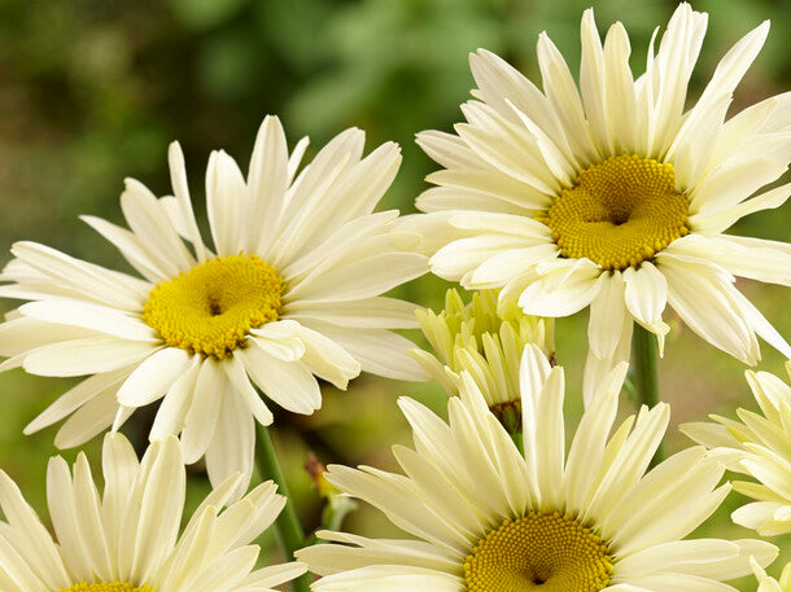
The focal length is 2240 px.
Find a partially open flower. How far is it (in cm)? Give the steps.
Pixel: (483, 347)
Endpoints: (416, 311), (518, 375)
Span in the image = sqrt((518 - 416)^2 + (375 - 311)^2) = 120 px
True span: about 2.3 cm
Depth = focal length * true span / span in the image = 2240 * 2.3 / 120 = 42.9 cm
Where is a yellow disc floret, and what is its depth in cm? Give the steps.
Pixel: (619, 211)
Endpoints: (551, 231), (684, 196)
Span in the image = sqrt((684 - 551)^2 + (231 - 196)^2) = 138 px
True span: about 2.6 cm
Depth = focal length * true span / span in the image = 2240 * 2.6 / 138 = 42.2 cm
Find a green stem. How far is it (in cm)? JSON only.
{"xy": [289, 547], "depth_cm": 43.0}
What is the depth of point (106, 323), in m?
0.43
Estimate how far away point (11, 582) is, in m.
0.42
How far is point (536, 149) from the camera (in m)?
0.43
